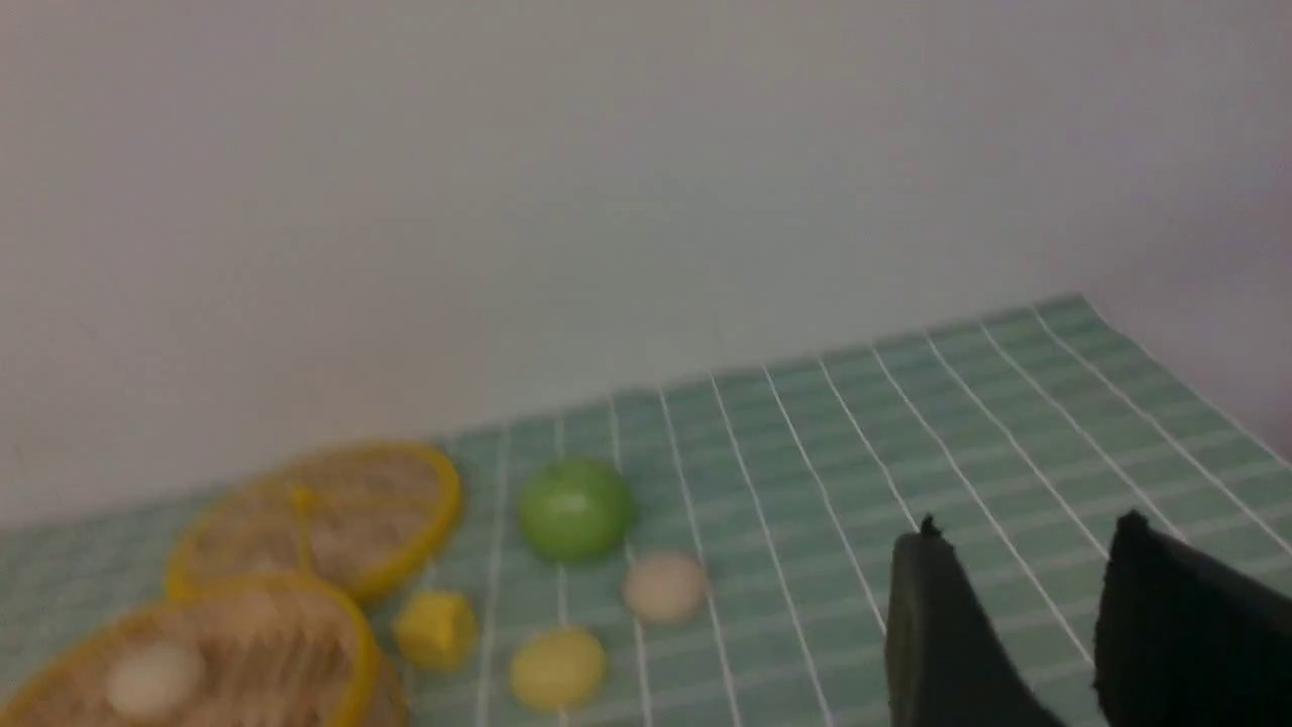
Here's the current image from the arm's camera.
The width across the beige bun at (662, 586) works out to 0.055 meters.
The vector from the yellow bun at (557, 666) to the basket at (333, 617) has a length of 0.152 meters.
